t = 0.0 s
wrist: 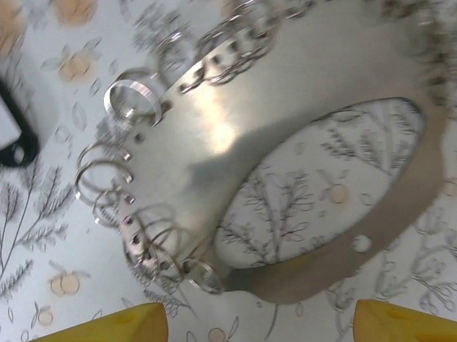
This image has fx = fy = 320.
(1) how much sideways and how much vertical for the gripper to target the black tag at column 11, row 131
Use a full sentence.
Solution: To point right at the black tag at column 11, row 131, I need to shift 10.8 cm left and 3.9 cm up.
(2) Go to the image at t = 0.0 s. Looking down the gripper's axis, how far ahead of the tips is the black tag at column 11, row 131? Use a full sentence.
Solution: Looking down the gripper's axis, the fingertips are behind the black tag at column 11, row 131 by 6.9 cm.
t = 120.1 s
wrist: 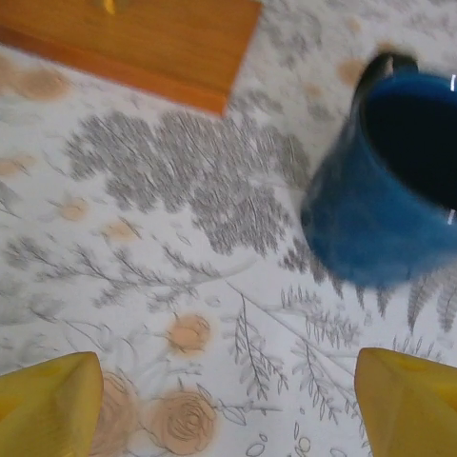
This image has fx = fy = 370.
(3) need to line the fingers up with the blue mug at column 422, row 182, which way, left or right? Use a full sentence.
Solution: Relative to my fingers, the blue mug at column 422, row 182 is on my right.
